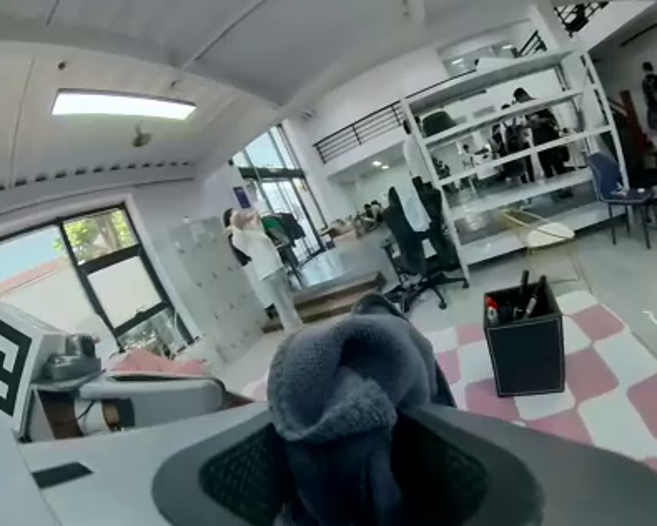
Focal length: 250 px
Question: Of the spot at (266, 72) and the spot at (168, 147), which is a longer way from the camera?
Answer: Comparing how far the spot at (266, 72) and the spot at (168, 147) are from the camera, the farther is the spot at (168, 147).

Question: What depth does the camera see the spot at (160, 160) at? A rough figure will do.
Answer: The camera sees the spot at (160, 160) at a depth of 3.3 m.

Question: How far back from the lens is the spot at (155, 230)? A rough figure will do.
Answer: The range from the camera to the spot at (155, 230) is 3.1 m.

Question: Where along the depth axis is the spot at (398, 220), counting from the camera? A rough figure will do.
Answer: The range from the camera to the spot at (398, 220) is 1.9 m.

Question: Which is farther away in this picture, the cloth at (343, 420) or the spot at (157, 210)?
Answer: Of the cloth at (343, 420) and the spot at (157, 210), the one with the larger depth is the spot at (157, 210).

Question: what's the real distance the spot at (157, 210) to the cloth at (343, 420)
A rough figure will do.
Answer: Between the spot at (157, 210) and the cloth at (343, 420), the distance is 4.1 m.

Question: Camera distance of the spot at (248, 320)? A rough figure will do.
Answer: The scene depth at the spot at (248, 320) is 3.5 m.

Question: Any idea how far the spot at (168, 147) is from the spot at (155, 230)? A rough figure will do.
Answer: The direct distance between the spot at (168, 147) and the spot at (155, 230) works out to 1.2 m.

